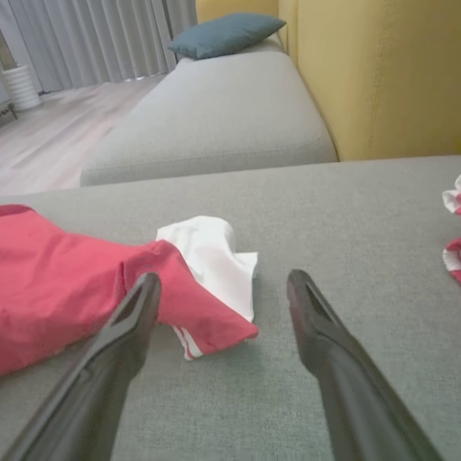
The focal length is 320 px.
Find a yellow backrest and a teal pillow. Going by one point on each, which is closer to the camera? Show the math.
Yellow backrest: pixel (436, 74), depth ≈ 44.5 cm
Teal pillow: pixel (223, 36), depth ≈ 147.2 cm
Compare the depths: 44.5 < 147.2
Closer to the camera: yellow backrest
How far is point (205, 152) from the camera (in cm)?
63.4
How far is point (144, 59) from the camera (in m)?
3.410
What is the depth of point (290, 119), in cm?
67.4
